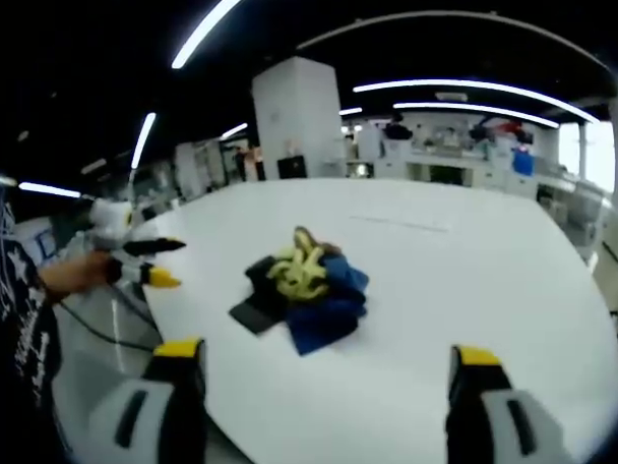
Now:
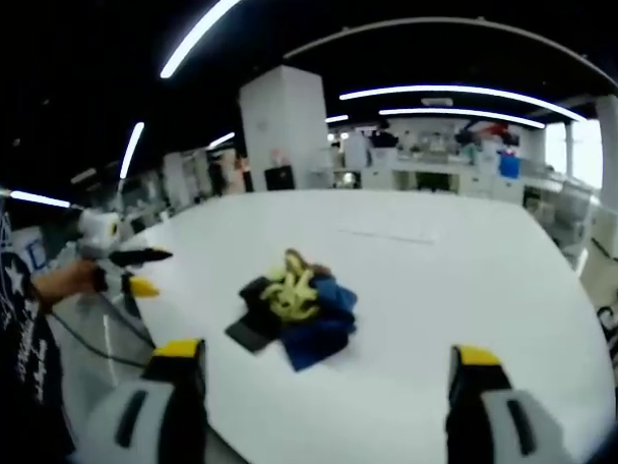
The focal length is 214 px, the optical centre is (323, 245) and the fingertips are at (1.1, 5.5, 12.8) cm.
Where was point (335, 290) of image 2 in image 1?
[345, 269]
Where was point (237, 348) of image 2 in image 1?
[240, 330]
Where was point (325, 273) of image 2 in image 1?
[335, 252]
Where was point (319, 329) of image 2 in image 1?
[327, 309]
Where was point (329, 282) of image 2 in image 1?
[339, 261]
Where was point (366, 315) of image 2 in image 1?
[377, 299]
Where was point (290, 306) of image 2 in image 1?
[297, 284]
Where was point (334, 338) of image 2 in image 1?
[343, 321]
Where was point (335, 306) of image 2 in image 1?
[345, 285]
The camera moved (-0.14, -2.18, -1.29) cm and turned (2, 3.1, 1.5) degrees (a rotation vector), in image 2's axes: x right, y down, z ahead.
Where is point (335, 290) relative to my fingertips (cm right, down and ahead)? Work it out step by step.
In image 1: (345, 269)
Lens distortion: small
Corrected for the turn = (345, 269) rotated by (-2, -3.1, -1.5) degrees = (334, 276)
Shift in y = 276 − 290 = -14 px
Pixels from centre = 276 − 245 = 31 px
Depth = (focal length × move down − pixels from centre × move ahead) ÷ shift = (214 × (-2.18) − 31 × (-1.29)) ÷ (-14) = (-466.52 − (-39.99)) ÷ (-14) = -426.53 ÷ (-14) = 30.5 cm
Right of the camera = (x − centre x) × depth ÷ focal length = (335 − 323) × 30.5 ÷ 214 = 1.7 cm
Down from the camera = (y − centre y) × depth ÷ focal length = (290 − 245) × 30.5 ÷ 214 = 6.4 cm
Offset = (right, down, depth) − fingertips = (1.7, 6.4, 30.5) − (1.1, 5.5, 12.8) = (0.6, 0.9, 17.7) cm
Between the fingers? no
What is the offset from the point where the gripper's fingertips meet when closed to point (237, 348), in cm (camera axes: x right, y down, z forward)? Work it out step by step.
In image 1: (240, 330)
Lens distortion: too large to triangulate
Depth by eye ≈ 28.2 cm
Right of the camera ≈ -13.3 cm
Down from the camera ≈ 15.8 cm
Offset = (right, down, depth) − fingertips = (-13.3, 15.8, 28.2) − (1.1, 5.5, 12.8) = (-14.4, 10.3, 15.4) cm
Between the fingers? no
